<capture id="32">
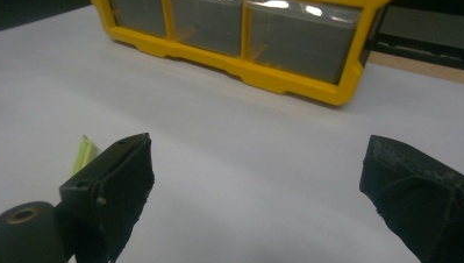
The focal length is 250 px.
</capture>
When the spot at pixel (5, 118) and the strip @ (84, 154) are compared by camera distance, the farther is the spot at pixel (5, 118).
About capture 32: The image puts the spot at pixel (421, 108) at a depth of 11.5in.
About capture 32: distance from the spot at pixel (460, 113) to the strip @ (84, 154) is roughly 15.6in
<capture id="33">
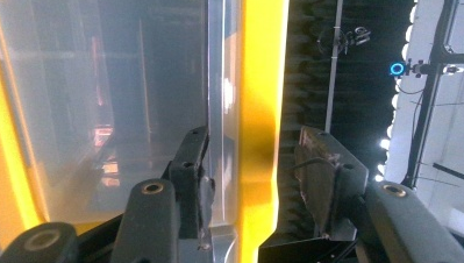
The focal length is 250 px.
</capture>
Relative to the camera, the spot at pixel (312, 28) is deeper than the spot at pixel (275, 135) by 75.3in.
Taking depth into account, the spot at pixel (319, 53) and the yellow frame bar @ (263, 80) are 85.7in apart.
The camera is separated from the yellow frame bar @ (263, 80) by 3.8in.
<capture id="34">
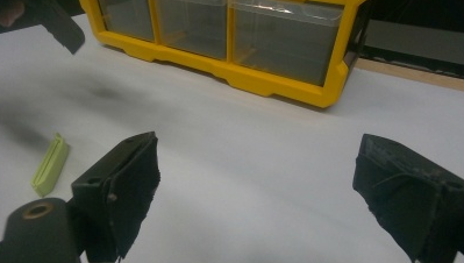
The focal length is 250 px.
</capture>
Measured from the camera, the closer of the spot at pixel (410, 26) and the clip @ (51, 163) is the clip @ (51, 163).
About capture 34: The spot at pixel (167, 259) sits 6.1in from the camera.
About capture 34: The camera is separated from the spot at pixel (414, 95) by 12.3in.
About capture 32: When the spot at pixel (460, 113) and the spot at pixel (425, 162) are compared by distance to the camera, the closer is the spot at pixel (425, 162).
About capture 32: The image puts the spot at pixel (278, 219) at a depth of 7.5in.
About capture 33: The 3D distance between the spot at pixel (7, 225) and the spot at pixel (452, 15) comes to 73.3in.
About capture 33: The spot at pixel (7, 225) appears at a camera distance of 3.4in.
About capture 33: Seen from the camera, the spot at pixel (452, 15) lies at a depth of 52.3in.
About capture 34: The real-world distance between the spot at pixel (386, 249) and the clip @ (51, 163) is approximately 9.9in.
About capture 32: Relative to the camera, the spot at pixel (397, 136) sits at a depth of 10.1in.
